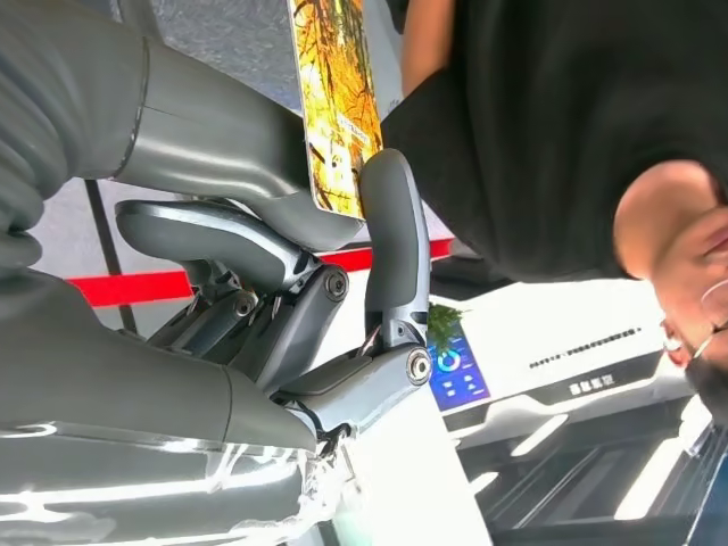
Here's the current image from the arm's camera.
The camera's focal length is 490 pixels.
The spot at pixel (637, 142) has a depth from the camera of 21 in.
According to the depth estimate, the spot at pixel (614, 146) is 21 in from the camera.
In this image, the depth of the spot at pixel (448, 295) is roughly 41 in.
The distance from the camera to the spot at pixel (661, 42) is 21 in.
